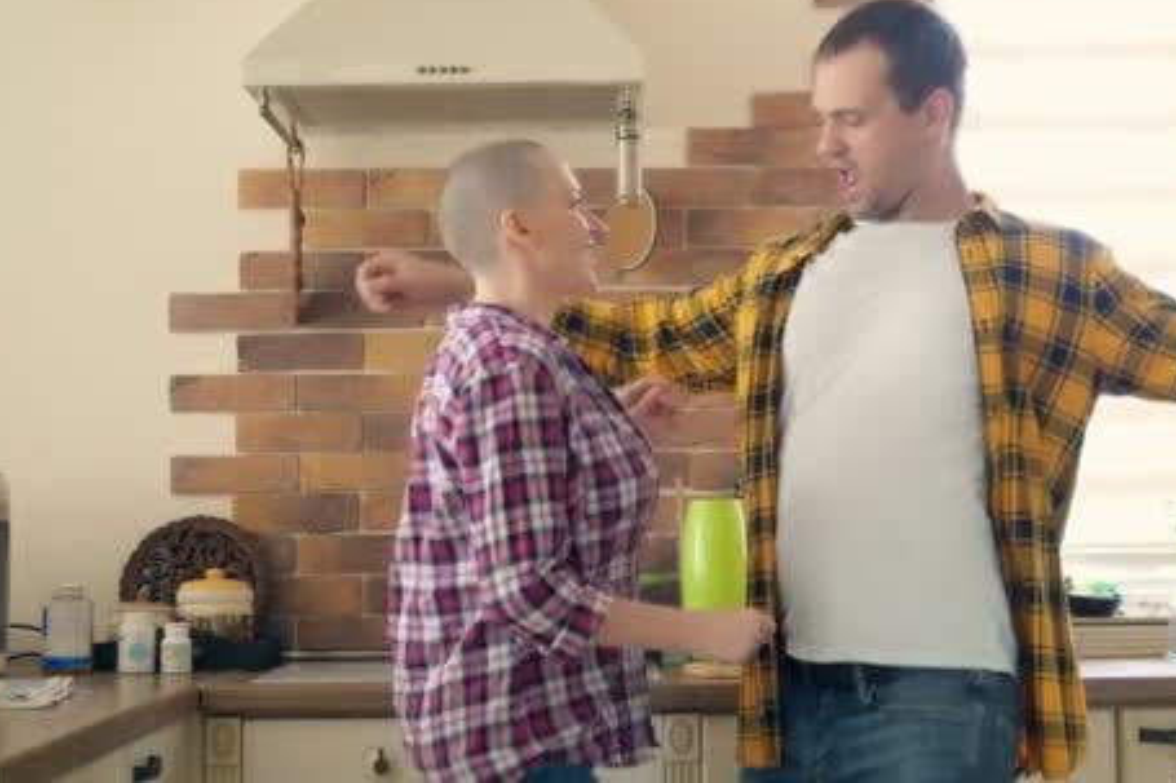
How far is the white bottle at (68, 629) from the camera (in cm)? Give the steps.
Edge pixels: (69, 586), (67, 672)
True span: about 13.5 cm
Apparent span = sqrt((69 - 67)^2 + (672 - 586)^2) = 86 px
Focal length: about 2040 px
Depth = focal length * true span / apparent span = 2040 * 13.5 / 86 = 320.2 cm
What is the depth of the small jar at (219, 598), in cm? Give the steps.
Edge pixels: (174, 603), (255, 603)
True span: about 12.8 cm
Apparent span = 255 - 174 = 81 px
Depth = focal length * true span / apparent span = 2040 * 12.8 / 81 = 322.4 cm
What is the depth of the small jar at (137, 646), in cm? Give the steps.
Edge pixels: (138, 610), (136, 673)
True span: about 9.8 cm
Apparent span = sqrt((138 - 136)^2 + (673 - 610)^2) = 63 px
Depth = focal length * true span / apparent span = 2040 * 9.8 / 63 = 317.3 cm
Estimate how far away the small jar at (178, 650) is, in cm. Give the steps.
Edge pixels: (176, 621), (176, 674)
True span: about 8.1 cm
Apparent span = 674 - 621 = 53 px
Depth = focal length * true span / apparent span = 2040 * 8.1 / 53 = 311.8 cm
